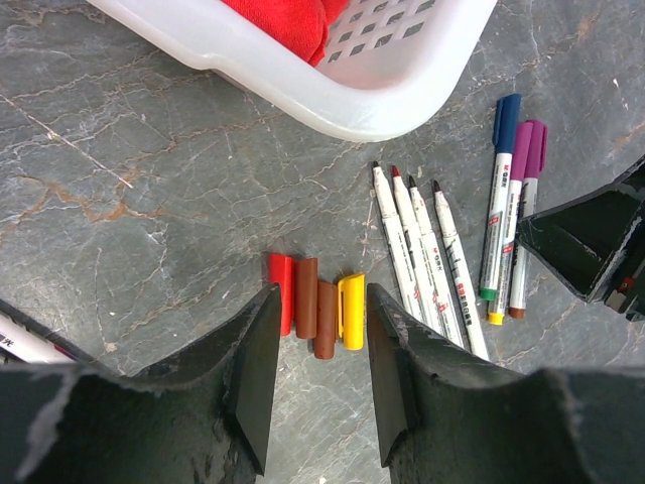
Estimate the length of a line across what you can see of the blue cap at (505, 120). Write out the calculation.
Physical size ≈ 3.9 cm
Edge pixels: (502, 152), (509, 95)
Apparent size = √((509 − 502)² + (152 − 95)²) = 57 px
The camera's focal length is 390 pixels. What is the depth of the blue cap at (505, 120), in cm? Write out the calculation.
Depth = focal length × physical size / apparent size = 390 × 3.9 / 57 = 26.7 cm
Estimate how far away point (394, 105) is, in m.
0.108
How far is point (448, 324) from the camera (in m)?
0.248
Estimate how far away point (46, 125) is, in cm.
16.0
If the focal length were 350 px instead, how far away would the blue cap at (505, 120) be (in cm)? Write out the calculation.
Depth = focal length × physical size / apparent size = 350 × 3.9 / 57 = 23.9 cm
